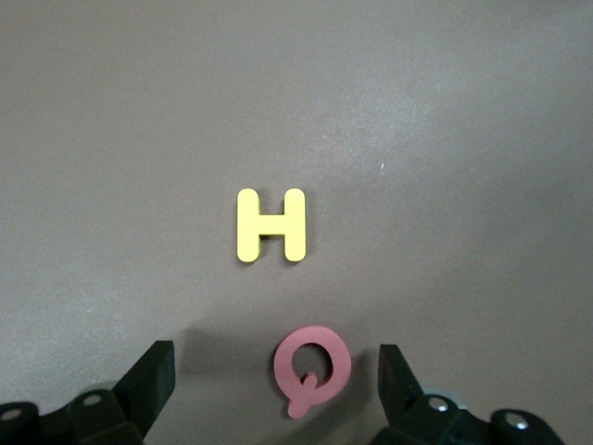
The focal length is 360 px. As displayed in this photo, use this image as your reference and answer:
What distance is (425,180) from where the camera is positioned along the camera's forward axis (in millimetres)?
169

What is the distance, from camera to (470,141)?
0.565 ft

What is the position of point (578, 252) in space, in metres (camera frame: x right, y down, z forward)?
(0.133, 0.012, 0.169)

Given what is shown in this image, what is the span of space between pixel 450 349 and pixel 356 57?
144mm

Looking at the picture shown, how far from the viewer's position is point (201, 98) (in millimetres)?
167

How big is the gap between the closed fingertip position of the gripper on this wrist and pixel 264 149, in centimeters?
9.8

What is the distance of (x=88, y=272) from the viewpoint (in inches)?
6.16

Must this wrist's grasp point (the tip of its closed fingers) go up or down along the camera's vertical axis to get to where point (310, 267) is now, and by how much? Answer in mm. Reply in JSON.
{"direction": "up", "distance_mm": 44}

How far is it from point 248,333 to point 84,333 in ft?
0.231

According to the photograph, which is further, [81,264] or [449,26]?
[449,26]

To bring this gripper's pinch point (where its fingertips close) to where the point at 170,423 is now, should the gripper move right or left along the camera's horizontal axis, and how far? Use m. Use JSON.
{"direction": "left", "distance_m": 0.044}

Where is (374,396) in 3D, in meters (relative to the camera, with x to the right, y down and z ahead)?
(0.033, 0.075, 0.157)

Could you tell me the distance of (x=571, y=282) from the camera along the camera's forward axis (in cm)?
16.8

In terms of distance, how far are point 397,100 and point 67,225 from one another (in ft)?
0.534

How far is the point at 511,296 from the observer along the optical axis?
0.543ft

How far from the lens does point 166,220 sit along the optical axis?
161mm

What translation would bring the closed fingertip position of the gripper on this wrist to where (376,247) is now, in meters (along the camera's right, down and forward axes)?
(0.046, -0.053, 0.000)

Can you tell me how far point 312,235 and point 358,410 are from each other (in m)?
0.079

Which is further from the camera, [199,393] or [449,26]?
[449,26]

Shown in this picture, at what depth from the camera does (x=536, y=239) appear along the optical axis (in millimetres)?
169

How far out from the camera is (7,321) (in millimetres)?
152

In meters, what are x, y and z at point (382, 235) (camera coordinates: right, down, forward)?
(0.038, 0.004, 0.165)

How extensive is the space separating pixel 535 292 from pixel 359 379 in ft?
0.301

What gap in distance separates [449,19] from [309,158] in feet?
0.331
